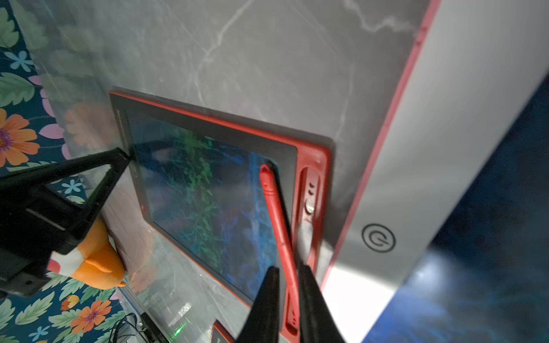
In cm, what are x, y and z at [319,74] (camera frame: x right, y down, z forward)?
(1.7, -3.6, 7.8)

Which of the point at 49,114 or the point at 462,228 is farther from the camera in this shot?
the point at 49,114

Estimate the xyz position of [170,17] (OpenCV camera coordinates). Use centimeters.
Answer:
(-6.2, -8.3, 11.2)

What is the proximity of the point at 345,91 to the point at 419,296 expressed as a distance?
0.085 meters

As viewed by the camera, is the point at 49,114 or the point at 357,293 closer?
the point at 357,293

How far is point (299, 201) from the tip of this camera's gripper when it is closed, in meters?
0.037

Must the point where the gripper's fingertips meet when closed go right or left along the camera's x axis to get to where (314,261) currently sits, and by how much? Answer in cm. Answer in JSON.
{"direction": "right", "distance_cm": 2.0}

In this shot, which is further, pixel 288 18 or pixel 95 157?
pixel 95 157

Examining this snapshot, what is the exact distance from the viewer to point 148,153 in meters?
0.173

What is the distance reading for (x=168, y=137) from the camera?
148mm

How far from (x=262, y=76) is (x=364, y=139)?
0.054 metres

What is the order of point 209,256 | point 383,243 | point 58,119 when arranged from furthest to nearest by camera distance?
point 58,119 > point 209,256 > point 383,243

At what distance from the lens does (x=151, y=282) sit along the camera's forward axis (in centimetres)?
31.0

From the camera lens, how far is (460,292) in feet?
0.236

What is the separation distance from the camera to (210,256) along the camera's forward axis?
6.67 inches

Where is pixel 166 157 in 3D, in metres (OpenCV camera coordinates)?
(-0.091, -0.009, 0.158)

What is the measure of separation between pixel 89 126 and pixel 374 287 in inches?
13.24

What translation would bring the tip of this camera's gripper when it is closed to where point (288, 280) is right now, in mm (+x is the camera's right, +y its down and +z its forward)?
(6, 9, 16)

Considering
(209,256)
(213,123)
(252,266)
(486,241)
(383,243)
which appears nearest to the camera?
(486,241)

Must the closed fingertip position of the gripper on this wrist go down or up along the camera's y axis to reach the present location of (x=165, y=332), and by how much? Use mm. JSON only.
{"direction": "down", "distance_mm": 231}

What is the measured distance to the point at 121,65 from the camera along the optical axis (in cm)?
15.7

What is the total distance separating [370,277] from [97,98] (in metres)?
0.285

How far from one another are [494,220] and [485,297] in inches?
1.15

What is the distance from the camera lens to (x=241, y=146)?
11.0cm

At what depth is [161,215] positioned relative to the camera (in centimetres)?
19.8

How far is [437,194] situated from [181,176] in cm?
15.9

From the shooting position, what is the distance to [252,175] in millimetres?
113
